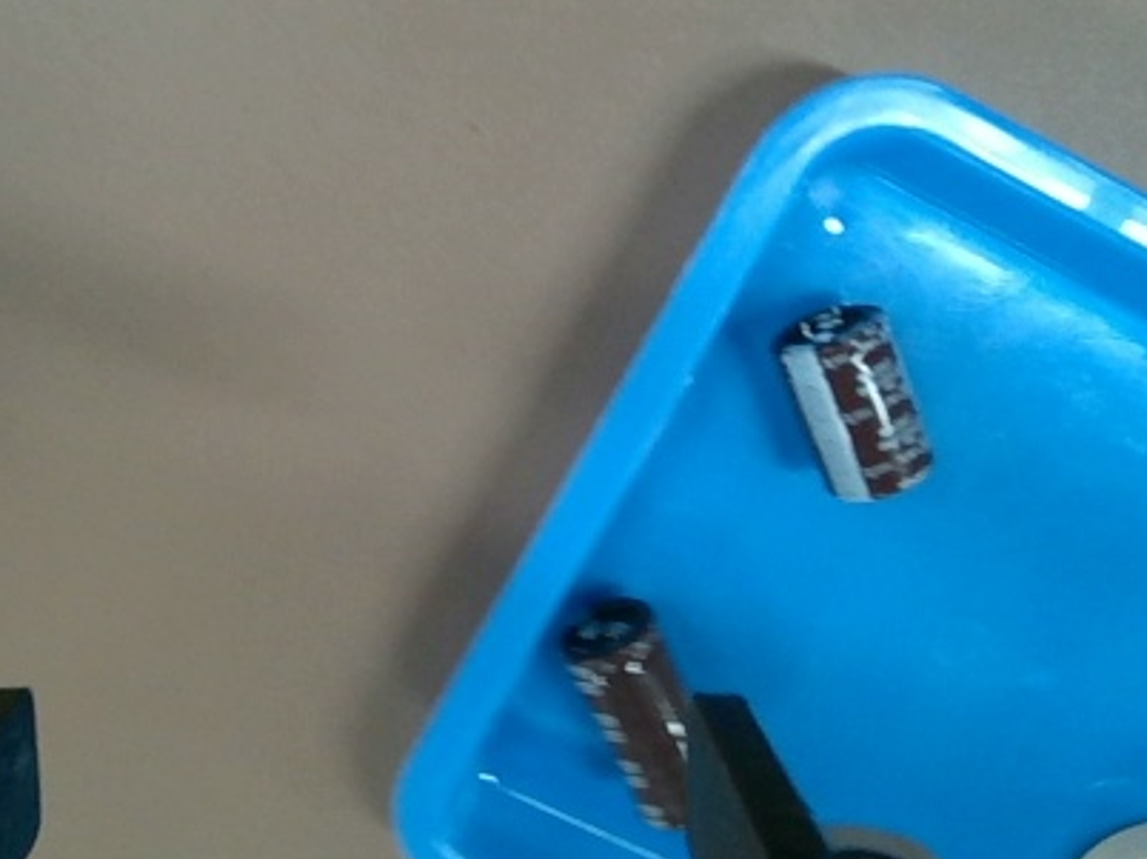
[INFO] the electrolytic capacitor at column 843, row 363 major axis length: 0.051 m
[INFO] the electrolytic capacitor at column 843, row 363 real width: 0.028 m
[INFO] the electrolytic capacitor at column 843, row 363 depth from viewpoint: 0.281 m
